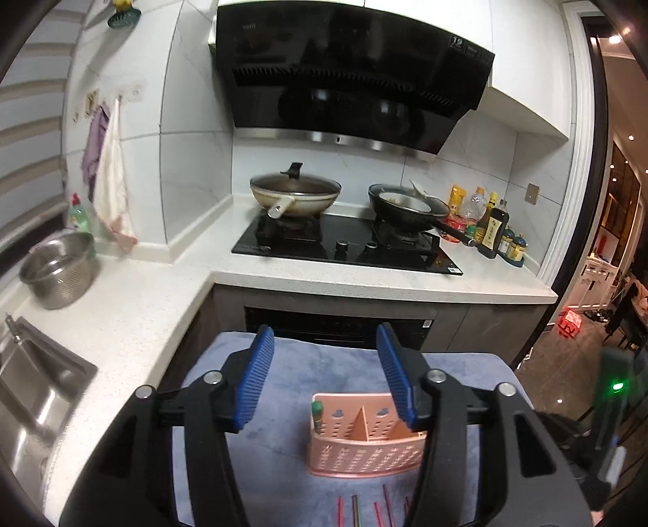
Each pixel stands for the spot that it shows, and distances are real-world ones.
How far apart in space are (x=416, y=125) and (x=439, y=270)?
57.8 centimetres

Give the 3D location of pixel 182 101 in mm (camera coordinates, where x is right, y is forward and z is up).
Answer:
(-390, 496, 445)

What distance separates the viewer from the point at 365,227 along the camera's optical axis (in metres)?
1.020

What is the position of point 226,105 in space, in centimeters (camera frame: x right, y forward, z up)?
(-39.0, 80.0, 63.5)

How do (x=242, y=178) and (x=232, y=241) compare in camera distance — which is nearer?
(x=232, y=241)

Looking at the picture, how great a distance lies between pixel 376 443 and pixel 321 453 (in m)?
0.070

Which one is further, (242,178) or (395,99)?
(242,178)

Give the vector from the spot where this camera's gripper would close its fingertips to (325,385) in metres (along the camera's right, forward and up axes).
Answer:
(0.004, 0.291, -0.191)

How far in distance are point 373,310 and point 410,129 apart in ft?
2.386

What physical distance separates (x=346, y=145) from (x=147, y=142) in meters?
0.807

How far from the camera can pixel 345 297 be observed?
673 millimetres

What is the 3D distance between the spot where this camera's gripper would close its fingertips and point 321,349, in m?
0.402

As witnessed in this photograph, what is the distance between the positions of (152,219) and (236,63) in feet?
1.816

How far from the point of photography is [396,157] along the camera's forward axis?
103.5 centimetres

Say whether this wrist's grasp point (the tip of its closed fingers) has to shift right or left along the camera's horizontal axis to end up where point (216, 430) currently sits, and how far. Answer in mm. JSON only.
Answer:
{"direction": "left", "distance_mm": 32}

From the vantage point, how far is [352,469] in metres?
0.248

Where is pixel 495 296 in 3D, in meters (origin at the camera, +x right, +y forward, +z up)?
(0.575, 0.684, -0.110)

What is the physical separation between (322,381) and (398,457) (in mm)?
222

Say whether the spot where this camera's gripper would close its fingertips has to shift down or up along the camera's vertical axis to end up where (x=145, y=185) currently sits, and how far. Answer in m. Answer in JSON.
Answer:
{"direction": "up", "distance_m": 0.238}

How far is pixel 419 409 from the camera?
0.068m

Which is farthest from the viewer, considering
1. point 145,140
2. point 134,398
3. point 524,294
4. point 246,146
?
point 246,146

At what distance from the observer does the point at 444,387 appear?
7.2 centimetres

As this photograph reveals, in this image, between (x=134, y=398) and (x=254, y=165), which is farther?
(x=254, y=165)

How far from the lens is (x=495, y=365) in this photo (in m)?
0.470

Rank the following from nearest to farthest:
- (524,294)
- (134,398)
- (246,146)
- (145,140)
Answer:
(134,398) < (145,140) < (524,294) < (246,146)

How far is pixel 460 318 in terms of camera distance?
2.427 ft

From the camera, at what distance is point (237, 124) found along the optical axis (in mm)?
879
